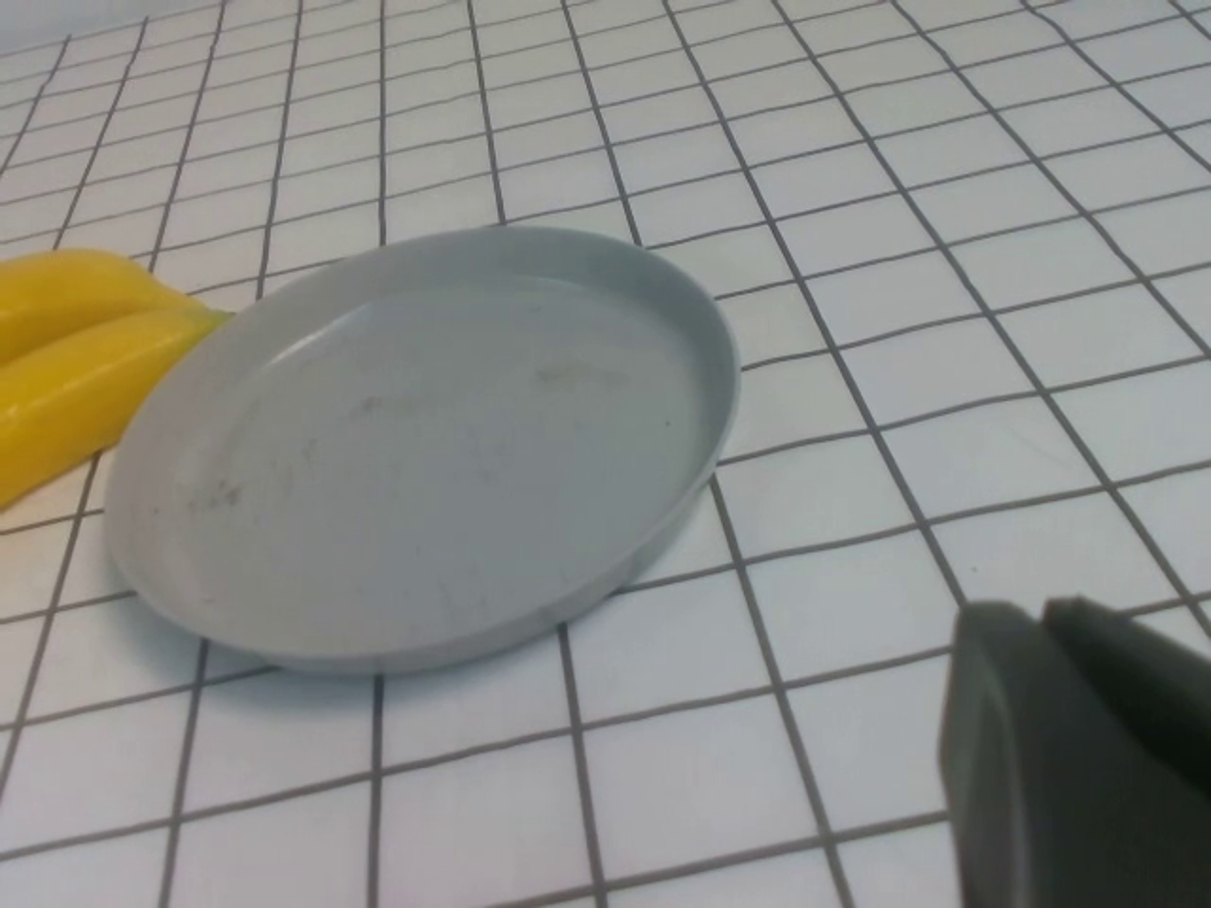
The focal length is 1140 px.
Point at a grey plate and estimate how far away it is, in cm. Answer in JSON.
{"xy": [426, 445], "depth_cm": 35.8}
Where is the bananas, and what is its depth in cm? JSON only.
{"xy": [76, 362], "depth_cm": 37.5}
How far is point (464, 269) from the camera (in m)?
0.415
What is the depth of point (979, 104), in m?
0.458
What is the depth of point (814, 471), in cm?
32.4
